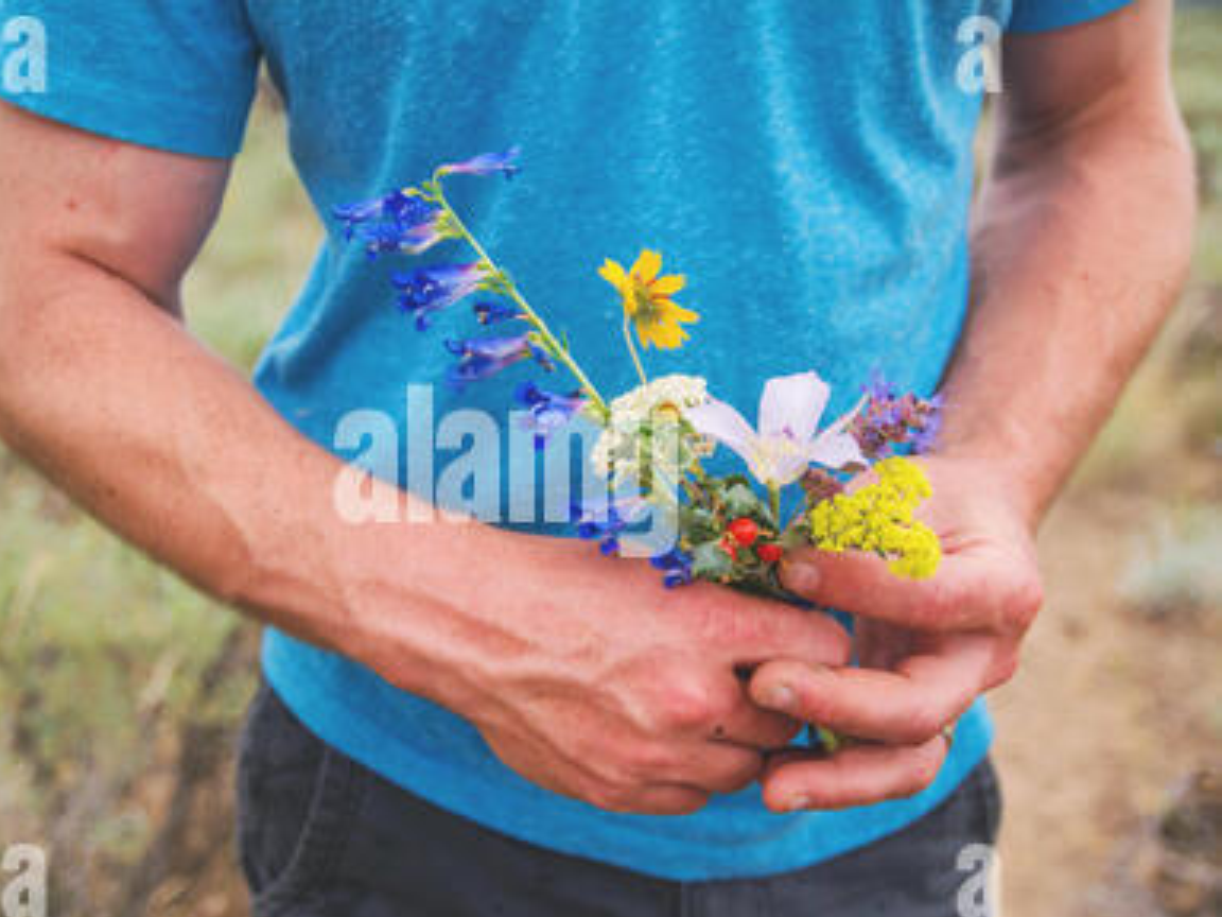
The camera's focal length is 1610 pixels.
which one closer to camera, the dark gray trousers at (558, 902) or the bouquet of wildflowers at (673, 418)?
the bouquet of wildflowers

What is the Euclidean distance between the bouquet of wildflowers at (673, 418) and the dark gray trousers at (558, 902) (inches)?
around 13 in

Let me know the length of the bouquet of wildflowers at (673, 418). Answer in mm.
around 257 mm

